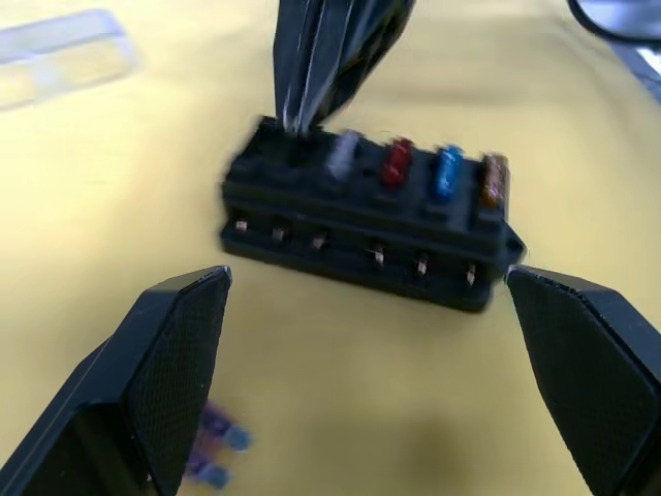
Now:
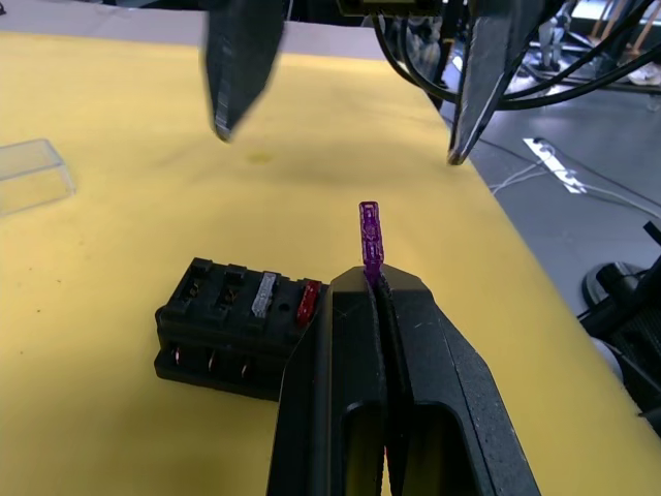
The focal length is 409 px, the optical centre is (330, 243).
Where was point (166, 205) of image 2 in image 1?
[233, 79]
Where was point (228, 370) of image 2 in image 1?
[303, 246]
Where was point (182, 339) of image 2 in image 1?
[248, 205]
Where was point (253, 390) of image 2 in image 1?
[331, 268]
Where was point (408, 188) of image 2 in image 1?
[519, 57]
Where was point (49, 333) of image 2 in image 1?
[113, 204]
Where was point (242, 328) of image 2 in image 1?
[318, 192]
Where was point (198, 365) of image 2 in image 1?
[268, 239]
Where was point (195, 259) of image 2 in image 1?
[265, 119]
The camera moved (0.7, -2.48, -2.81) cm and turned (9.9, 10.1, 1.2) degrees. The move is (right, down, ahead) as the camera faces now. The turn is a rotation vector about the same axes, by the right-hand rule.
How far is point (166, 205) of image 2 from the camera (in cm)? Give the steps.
In image 1: (233, 79)
Lens distortion: small
With the camera's turn undone = (233, 79) rotated by (-9.9, -10.1, -1.2) degrees = (157, 152)
Shift in y = 152 - 205 = -53 px
Pixels from centre = 152 - 243 = -91 px
Depth = (focal length × move down - pixels from centre × move ahead) / shift = (409 × (-2.48) - (-91) × (-2.81)) / (-53) = (-1014.32 - 255.71) / (-53) = -1270.03 / (-53) = 24.0 cm
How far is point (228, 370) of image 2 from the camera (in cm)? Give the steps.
In image 1: (303, 246)
Lens distortion: small
With the camera's turn undone = (303, 246) rotated by (-9.9, -10.1, -1.2) degrees = (229, 320)
Shift in y = 320 - 370 = -50 px
Pixels from centre = 320 - 243 = 77 px
Depth = (focal length × move down - pixels from centre × move ahead) / shift = (409 × (-2.48) - 77 × (-2.81)) / (-50) = (-1014.32 - (-216.37)) / (-50) = -797.95 / (-50) = 16.0 cm
